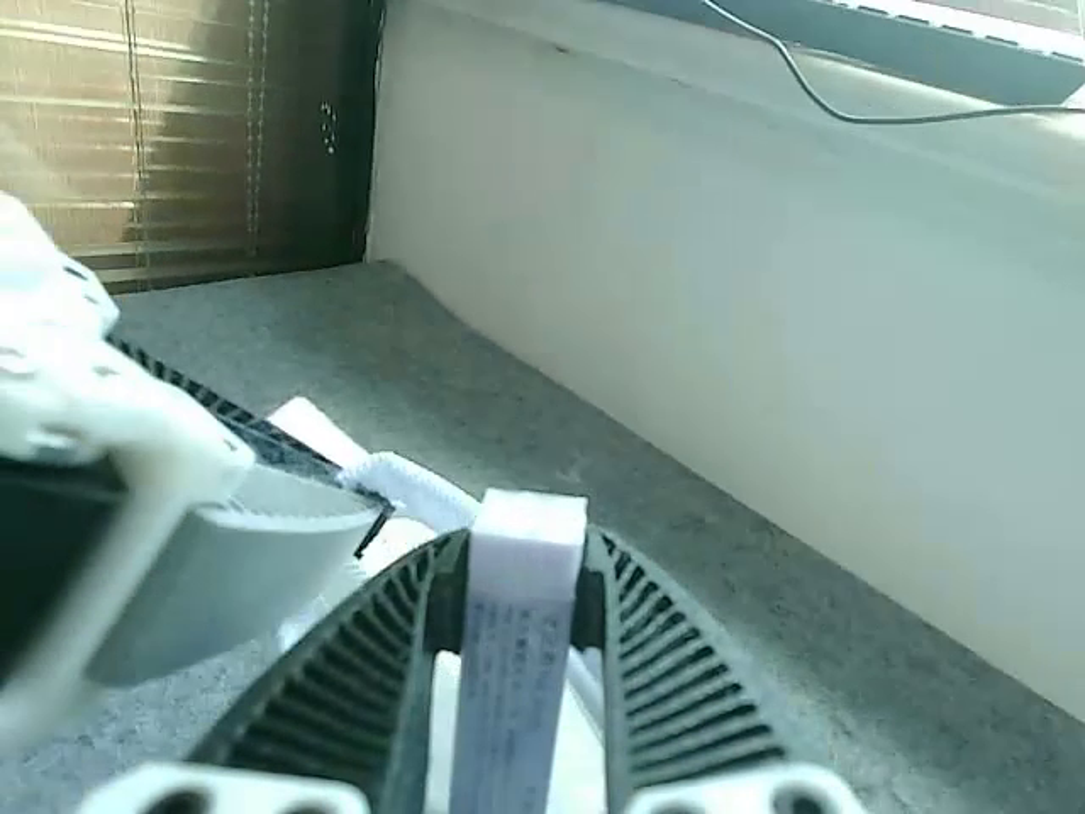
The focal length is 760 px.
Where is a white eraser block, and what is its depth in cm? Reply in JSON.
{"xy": [511, 652], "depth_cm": 12.0}
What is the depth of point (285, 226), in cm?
69.3
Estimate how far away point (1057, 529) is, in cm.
38.5
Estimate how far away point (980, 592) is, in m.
0.416
